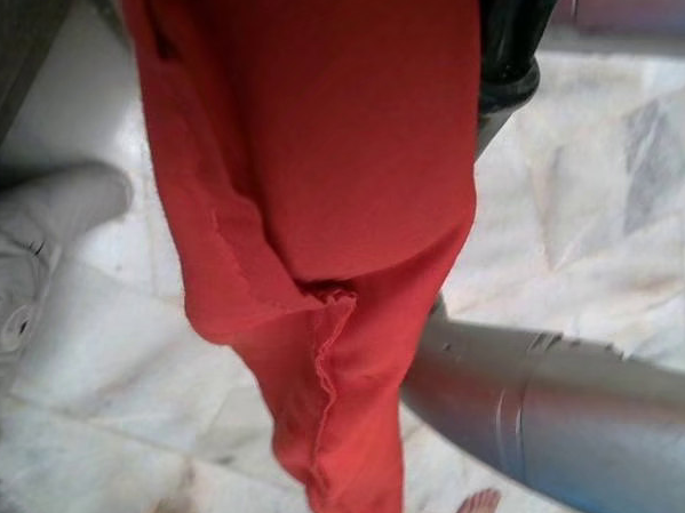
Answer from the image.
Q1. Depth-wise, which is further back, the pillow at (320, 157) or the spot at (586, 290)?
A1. The spot at (586, 290) is the more distant one.

